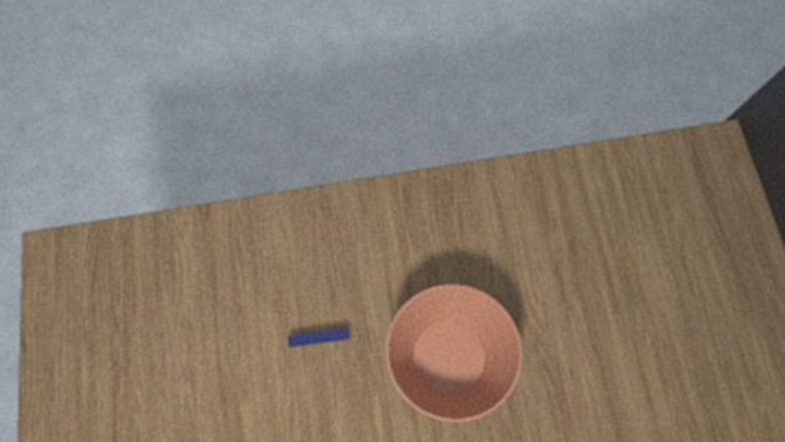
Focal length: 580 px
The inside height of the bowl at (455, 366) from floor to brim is 62 millimeters.
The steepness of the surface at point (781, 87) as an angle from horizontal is 90 degrees.
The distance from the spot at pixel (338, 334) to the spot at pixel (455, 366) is 139 millimeters.
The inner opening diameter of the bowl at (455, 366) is 136 millimeters.
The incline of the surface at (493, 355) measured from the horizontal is 63 degrees.
